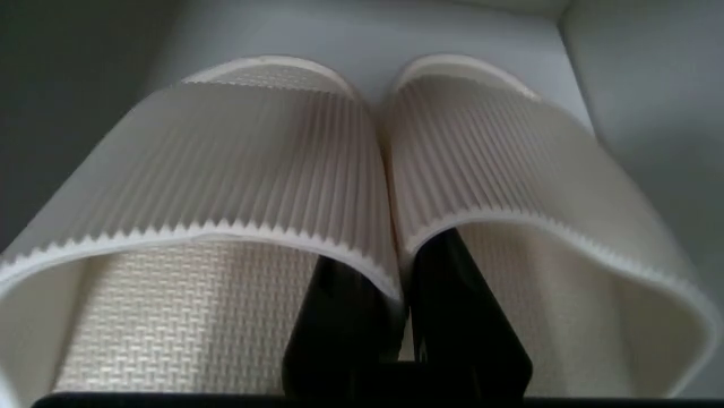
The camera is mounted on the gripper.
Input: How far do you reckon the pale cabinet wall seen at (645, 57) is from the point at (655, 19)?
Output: Just about 0.020 metres.
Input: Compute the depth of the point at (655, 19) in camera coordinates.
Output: Depth: 0.201 metres.
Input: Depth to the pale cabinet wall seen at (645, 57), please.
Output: I'd say 0.204 metres.
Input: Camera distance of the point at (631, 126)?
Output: About 0.209 metres.
